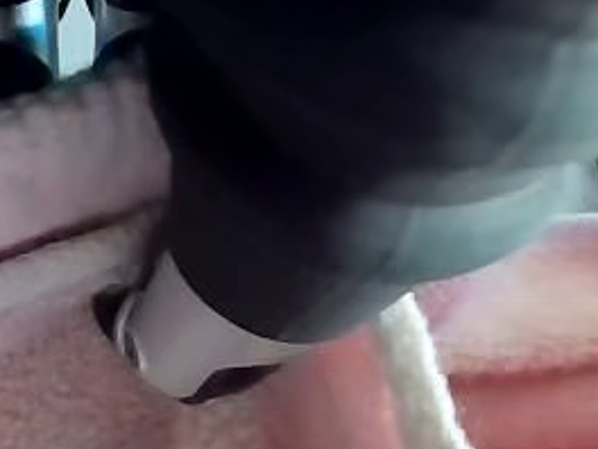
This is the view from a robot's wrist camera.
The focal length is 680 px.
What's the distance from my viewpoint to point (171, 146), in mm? 73
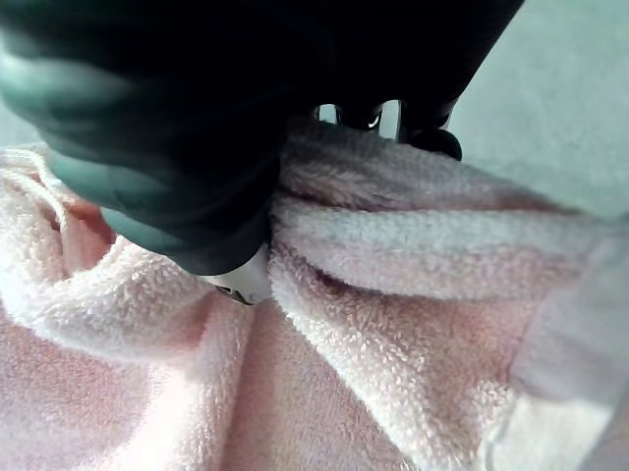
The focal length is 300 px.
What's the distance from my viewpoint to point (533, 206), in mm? 101
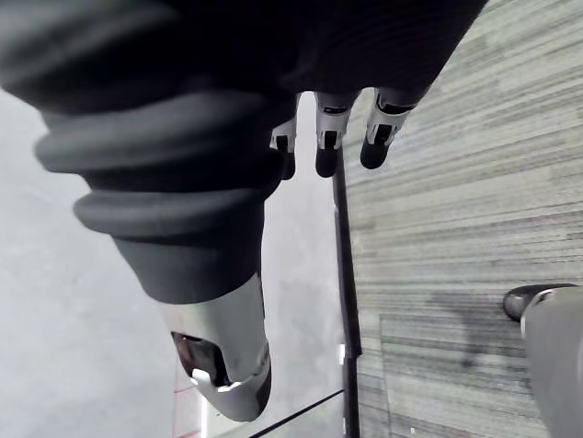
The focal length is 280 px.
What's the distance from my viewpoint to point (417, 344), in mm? 580
